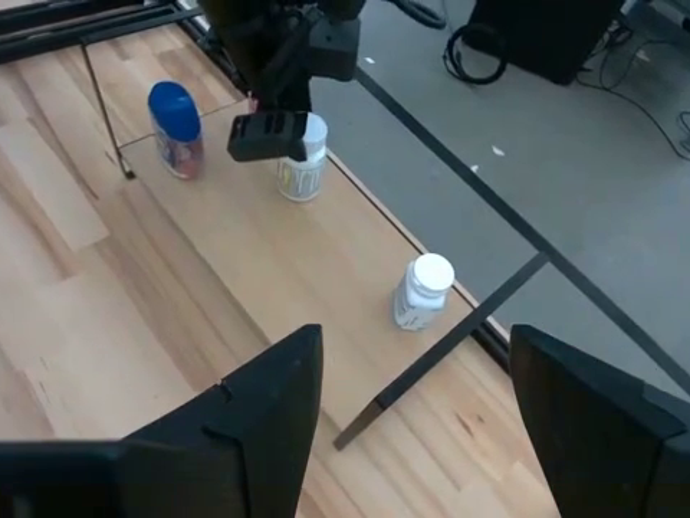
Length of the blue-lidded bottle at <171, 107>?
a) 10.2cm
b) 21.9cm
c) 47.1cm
a)
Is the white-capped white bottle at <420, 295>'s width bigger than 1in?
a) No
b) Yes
b)
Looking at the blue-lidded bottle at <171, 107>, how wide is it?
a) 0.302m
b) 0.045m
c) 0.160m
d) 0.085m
b)
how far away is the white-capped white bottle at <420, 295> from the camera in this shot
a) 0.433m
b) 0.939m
a)
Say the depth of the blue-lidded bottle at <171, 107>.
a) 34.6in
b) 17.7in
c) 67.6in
b)
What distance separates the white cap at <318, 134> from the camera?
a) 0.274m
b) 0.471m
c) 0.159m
b)
